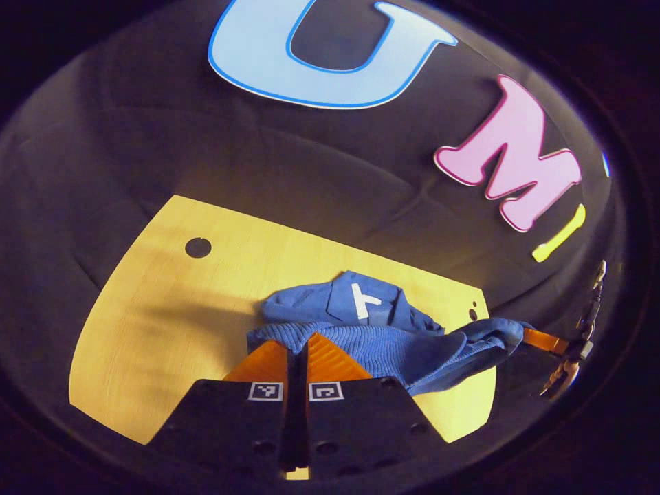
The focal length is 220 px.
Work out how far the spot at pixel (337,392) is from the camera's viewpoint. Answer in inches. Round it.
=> About 3 in.
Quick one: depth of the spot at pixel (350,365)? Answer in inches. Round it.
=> About 4 in.
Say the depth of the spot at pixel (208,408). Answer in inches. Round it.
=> About 2 in.
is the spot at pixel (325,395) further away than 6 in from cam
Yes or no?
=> No.
